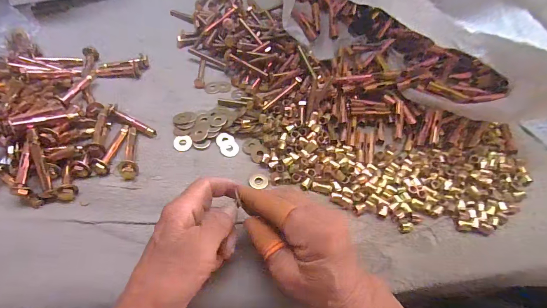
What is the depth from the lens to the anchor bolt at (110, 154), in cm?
31.0
